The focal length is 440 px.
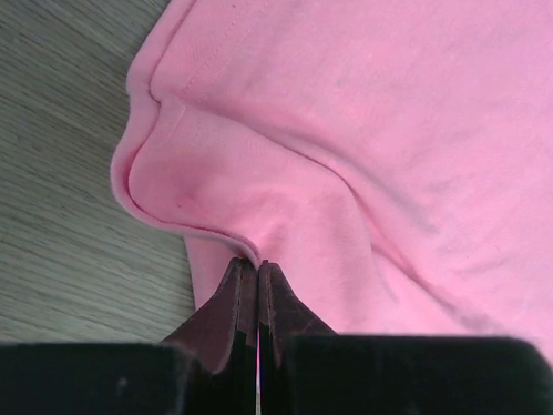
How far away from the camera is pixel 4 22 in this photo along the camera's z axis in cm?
13.4

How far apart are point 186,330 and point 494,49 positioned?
0.21m

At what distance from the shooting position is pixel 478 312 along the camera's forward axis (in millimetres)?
289

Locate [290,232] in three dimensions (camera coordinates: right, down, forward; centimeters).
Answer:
(0.7, 1.2, 20.1)

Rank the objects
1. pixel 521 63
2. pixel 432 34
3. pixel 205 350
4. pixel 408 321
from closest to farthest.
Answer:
pixel 205 350 → pixel 432 34 → pixel 521 63 → pixel 408 321

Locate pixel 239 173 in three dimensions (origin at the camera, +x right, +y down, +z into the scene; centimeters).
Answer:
(-1.5, -1.4, 18.1)

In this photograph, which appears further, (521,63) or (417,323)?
(417,323)

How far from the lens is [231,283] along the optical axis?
0.369ft

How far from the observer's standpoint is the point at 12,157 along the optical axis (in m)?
0.15

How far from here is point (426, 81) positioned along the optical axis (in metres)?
0.21

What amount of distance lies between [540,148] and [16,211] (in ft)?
0.90

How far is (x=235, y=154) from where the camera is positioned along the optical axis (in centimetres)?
17.7

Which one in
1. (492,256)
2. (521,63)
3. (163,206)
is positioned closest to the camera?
(163,206)

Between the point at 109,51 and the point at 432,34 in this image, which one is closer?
the point at 109,51

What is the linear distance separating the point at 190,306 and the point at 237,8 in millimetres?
129

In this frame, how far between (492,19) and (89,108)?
0.617 feet

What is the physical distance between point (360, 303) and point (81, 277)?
5.45 inches

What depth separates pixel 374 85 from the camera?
7.76 inches

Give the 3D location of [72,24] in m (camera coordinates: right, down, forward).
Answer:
(-0.067, -0.060, 0.142)

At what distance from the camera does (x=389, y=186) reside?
220mm

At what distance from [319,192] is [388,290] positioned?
0.08 meters

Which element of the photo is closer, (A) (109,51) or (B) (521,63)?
(A) (109,51)

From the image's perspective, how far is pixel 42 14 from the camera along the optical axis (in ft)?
0.45
